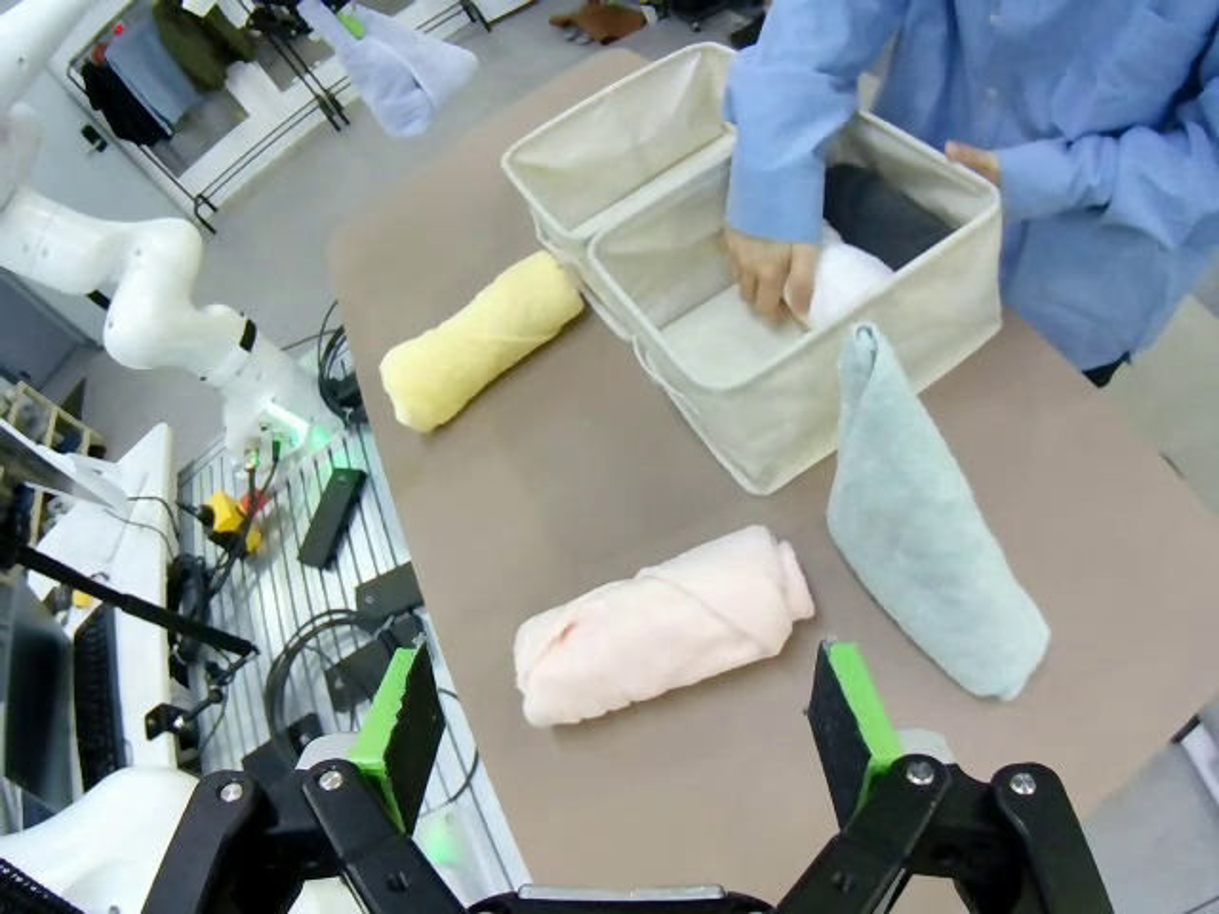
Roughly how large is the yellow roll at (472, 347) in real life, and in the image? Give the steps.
Real size ≈ 21.8 cm
Edge pixels: (392, 404), (570, 280)
Apparent size = sqrt((570 - 392)^2 + (404 - 280)^2) = 217 px
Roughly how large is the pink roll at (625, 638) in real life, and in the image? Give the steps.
Real size ≈ 21.2 cm
Edge pixels: (516, 677), (802, 577)
Apparent size = sqrt((802 - 516)^2 + (677 - 577)^2) = 303 px
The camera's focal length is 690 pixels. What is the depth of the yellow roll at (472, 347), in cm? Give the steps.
Distance from the camera = focal length * real size / apparent size = 690 * 21.8 / 217 = 69.3 cm
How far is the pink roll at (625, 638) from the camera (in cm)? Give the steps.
Distance from the camera = focal length * real size / apparent size = 690 * 21.2 / 303 = 48.3 cm
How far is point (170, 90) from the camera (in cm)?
283.6
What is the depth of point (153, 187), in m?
3.369
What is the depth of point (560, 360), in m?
0.703
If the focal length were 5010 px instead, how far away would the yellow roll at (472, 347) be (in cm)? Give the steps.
Distance from the camera = focal length * real size / apparent size = 5010 * 21.8 / 217 = 503.3 cm
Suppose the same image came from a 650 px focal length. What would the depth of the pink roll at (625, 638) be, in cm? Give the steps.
Distance from the camera = focal length * real size / apparent size = 650 * 21.2 / 303 = 45.5 cm
